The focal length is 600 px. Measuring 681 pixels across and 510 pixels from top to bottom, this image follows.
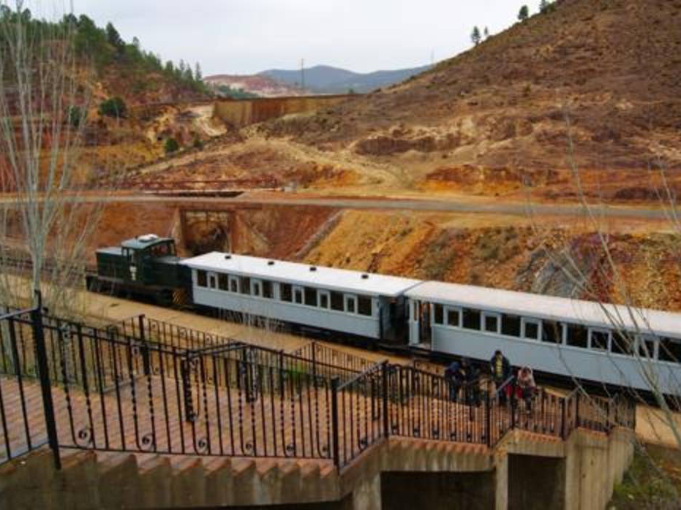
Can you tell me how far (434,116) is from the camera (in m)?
52.6

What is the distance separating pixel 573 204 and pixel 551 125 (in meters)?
16.0

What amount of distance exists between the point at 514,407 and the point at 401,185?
32.0m

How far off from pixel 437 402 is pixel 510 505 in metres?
3.51

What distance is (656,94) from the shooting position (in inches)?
1841

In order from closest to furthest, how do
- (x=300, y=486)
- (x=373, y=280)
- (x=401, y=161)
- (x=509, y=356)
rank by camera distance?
(x=300, y=486)
(x=509, y=356)
(x=373, y=280)
(x=401, y=161)

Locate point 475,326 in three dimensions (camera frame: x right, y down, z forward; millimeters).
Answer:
(4243, 2269, 18887)

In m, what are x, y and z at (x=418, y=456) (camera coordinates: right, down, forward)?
(1.14, 2.96, 8.84)

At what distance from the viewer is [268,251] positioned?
1373 inches

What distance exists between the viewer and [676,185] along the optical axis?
30.3 m

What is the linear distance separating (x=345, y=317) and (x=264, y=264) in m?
5.21

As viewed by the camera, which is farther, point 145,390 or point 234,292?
point 234,292

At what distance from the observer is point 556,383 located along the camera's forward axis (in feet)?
60.1

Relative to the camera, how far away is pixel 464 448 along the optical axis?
9921mm

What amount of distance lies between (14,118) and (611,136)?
120 ft

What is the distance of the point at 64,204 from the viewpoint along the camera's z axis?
13.8m

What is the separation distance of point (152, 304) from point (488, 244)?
1582 cm

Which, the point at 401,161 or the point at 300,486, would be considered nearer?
the point at 300,486

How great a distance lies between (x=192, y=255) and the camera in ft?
126

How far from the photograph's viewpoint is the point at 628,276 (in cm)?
2216

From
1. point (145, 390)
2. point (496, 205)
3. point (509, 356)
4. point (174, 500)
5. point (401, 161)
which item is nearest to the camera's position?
point (174, 500)

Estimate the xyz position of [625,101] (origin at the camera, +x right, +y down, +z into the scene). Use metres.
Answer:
(22.37, -12.07, 46.77)
